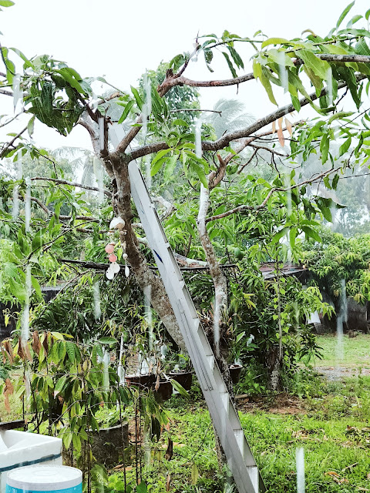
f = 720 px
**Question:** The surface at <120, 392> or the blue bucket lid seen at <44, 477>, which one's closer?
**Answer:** The blue bucket lid seen at <44, 477>

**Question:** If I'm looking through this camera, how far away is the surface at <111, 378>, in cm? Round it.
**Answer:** 447 cm

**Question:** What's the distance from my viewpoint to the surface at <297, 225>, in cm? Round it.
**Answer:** 459 cm

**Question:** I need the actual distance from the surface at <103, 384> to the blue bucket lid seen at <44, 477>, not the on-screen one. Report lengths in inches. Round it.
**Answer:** 51 in

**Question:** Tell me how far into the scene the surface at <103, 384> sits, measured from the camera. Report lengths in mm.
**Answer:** 4495 mm

